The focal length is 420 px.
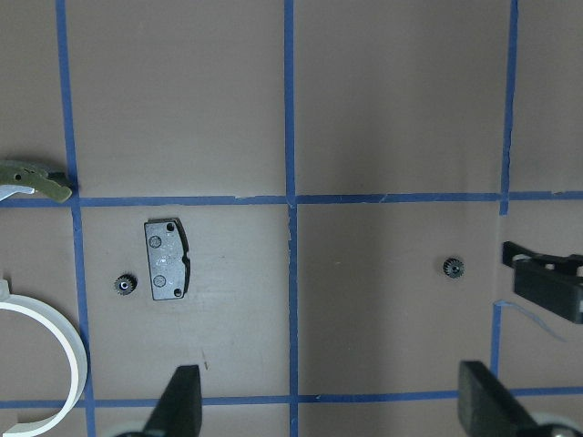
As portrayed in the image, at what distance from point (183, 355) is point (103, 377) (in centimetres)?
9.8

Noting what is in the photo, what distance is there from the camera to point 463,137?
0.470 meters

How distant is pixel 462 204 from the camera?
0.480 m

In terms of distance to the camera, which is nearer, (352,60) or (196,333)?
(352,60)

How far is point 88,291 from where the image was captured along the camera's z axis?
1.582ft

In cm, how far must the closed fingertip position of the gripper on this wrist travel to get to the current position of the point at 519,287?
26.1

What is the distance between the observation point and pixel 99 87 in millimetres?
453

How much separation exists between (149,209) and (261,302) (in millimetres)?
165

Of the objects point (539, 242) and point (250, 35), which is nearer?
point (250, 35)

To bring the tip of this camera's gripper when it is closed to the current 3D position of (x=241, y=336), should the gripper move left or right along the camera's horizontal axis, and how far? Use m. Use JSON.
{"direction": "left", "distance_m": 0.073}

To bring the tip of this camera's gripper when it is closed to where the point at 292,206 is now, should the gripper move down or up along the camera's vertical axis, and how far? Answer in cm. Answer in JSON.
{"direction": "up", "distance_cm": 7.3}

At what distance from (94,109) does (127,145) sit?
5.1 cm

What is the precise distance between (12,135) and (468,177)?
1.657ft

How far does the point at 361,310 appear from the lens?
49.4 cm

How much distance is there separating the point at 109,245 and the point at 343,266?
0.266 metres

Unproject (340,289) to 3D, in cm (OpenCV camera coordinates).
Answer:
(5.4, 8.0, 49.0)

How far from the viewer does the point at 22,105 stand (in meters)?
0.453

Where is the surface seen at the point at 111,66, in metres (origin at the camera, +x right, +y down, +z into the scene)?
(-0.194, -0.164, 0.450)

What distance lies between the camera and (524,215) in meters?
0.484

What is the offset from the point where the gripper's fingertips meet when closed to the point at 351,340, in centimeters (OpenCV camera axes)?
(5.5, 8.5, 33.8)

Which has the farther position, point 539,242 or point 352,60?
point 539,242

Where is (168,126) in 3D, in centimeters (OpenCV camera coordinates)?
(-13.6, -10.3, 46.0)

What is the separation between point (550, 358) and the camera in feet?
1.670

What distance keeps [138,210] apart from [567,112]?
49.1 cm

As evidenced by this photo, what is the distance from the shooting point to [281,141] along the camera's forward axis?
466 millimetres
